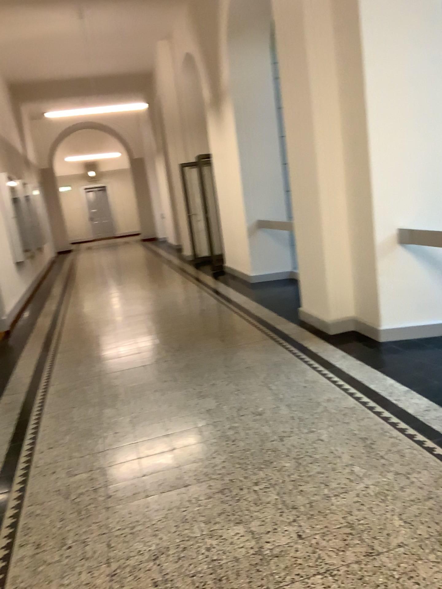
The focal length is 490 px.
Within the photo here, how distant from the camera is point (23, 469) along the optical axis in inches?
115

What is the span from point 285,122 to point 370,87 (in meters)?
1.06

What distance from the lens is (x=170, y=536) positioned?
7.09ft

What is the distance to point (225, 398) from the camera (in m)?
3.52

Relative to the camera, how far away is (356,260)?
14.5ft

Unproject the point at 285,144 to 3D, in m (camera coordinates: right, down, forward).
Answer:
(0.63, -1.47, 4.91)

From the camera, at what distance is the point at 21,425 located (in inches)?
138

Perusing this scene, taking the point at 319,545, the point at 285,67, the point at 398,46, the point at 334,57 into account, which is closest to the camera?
the point at 319,545

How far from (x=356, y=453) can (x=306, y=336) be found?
2125 mm

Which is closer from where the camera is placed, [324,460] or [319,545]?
[319,545]

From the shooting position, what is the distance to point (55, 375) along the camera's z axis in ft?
14.6

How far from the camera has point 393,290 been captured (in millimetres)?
4160

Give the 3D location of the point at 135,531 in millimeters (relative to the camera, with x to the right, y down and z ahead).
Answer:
(-388, 1076, 2223)

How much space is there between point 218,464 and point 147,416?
0.88 metres

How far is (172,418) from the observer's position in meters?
3.31

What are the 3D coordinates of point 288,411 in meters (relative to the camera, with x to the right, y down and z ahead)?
(0.43, 0.77, 3.19)

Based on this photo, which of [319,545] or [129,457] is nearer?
[319,545]

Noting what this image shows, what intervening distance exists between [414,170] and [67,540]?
3522 mm

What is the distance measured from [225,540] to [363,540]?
22.3 inches

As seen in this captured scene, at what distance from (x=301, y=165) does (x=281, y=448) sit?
281 centimetres

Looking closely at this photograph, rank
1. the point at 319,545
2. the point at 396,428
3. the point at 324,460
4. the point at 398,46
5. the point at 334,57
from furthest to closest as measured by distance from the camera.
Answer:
the point at 334,57 > the point at 398,46 > the point at 396,428 > the point at 324,460 > the point at 319,545

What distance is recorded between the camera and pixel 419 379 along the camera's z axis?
3.34 metres

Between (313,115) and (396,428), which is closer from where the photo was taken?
(396,428)
